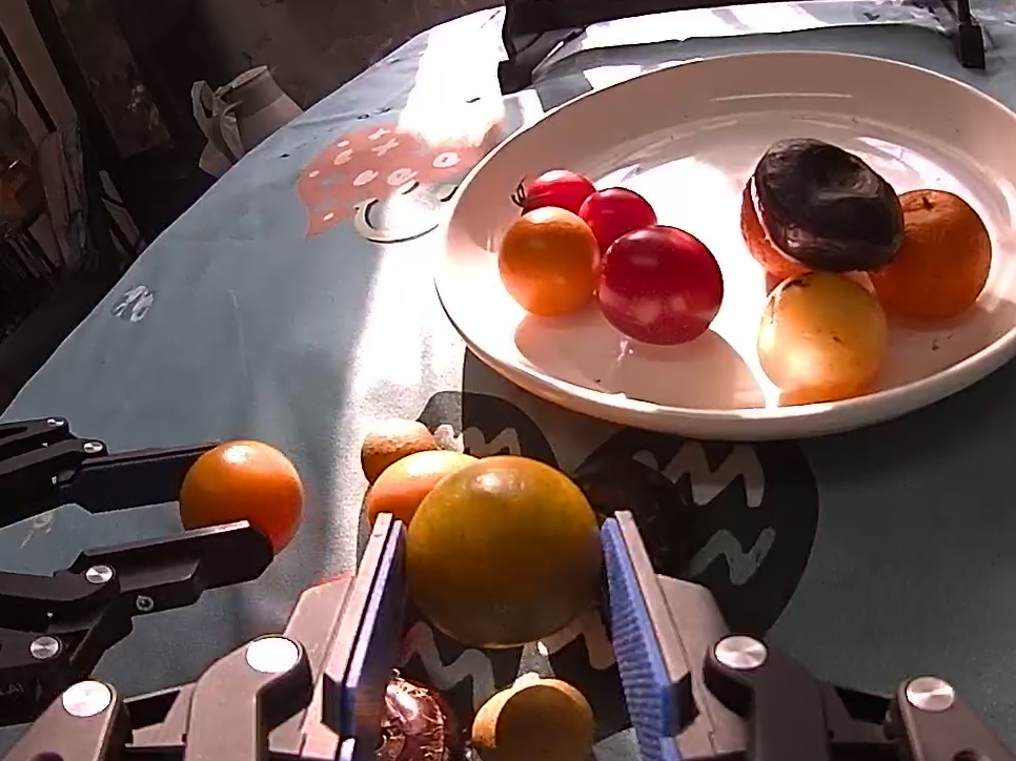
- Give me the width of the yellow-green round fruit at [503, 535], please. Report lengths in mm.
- 34 mm
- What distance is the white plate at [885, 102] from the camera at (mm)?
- It's roughly 259 mm from the lens.
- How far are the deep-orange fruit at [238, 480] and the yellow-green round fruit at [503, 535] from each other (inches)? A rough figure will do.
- Just about 4 in.
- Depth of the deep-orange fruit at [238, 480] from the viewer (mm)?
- Its depth is about 168 mm.
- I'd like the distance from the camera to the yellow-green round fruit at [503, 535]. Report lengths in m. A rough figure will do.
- The yellow-green round fruit at [503, 535] sits about 0.11 m away.
